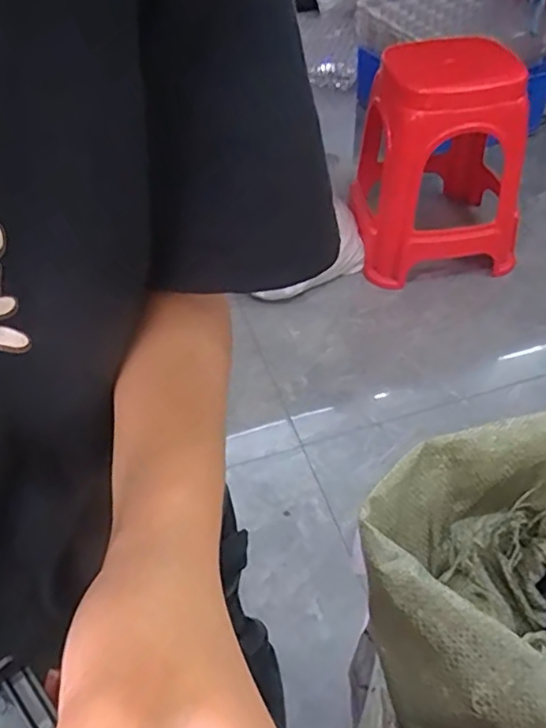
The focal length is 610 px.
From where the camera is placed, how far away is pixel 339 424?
3.984 ft

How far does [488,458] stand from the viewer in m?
0.510

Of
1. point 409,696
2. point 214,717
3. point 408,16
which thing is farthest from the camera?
point 408,16

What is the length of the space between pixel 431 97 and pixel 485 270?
46.7cm

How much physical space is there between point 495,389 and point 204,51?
46.20 inches

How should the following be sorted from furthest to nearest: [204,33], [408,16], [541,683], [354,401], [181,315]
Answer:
[408,16]
[354,401]
[541,683]
[181,315]
[204,33]

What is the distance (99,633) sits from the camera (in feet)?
0.490

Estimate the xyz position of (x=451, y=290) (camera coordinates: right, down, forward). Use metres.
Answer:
(0.438, -0.180, 1.516)

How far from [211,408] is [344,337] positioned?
113.2cm

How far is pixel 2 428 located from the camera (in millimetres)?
297

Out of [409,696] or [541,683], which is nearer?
[541,683]

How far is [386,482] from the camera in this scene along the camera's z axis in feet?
1.524

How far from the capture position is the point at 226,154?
9.80 inches

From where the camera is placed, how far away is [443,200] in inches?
66.14

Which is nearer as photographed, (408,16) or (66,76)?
(66,76)

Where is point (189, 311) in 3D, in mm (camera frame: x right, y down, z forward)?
(-41, -26, 301)

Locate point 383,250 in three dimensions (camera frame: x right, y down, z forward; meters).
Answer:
(0.261, -0.269, 1.462)

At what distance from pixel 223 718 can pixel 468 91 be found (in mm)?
1274

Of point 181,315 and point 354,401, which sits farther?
point 354,401

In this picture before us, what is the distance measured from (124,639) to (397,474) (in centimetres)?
34.9

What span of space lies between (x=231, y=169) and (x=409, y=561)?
283mm

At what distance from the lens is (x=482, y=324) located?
1438mm

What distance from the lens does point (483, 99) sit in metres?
1.193
